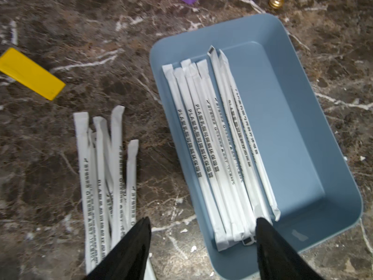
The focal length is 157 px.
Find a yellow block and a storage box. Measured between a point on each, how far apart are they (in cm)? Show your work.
Yellow block: at (28, 72), depth ≈ 19.5 cm
Storage box: at (294, 135), depth ≈ 22.9 cm
Gap in the image plane ≈ 35.9 cm
Depth gap = 22.9 - 19.5 = 3.4 cm
Straight-line distance = √(gap in the image plane² + depth gap²) = √(35.9² + 3.4²) = 36.1 cm
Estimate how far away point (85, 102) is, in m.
0.219
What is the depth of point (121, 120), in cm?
20.8
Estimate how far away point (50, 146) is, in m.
0.205
